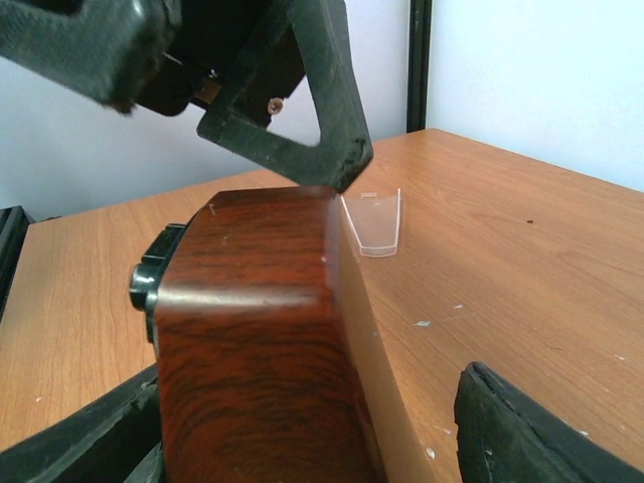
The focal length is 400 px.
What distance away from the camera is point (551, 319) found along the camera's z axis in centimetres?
31.1

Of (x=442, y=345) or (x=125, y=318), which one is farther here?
(x=125, y=318)

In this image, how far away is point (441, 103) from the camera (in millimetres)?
761

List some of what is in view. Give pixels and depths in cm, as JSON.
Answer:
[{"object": "metronome", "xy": [252, 332], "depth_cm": 5.5}]

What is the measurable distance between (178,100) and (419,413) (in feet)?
0.741

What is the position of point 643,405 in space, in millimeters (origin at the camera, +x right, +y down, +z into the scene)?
(201, 103, 244)

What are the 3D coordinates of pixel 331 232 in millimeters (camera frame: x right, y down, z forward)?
(2, -1, 67)

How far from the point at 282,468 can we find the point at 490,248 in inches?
15.28

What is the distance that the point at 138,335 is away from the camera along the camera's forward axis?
33.1 cm

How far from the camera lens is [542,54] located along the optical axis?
55.5 centimetres

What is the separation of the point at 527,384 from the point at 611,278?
16.2cm

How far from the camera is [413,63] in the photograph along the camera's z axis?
76.9 cm

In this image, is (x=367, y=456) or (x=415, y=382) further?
(x=415, y=382)

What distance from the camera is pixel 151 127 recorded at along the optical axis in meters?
0.615

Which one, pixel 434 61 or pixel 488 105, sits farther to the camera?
pixel 434 61

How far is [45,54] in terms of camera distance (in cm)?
6.5

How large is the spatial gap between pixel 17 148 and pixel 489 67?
0.727m

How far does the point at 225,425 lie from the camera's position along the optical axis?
0.060 meters
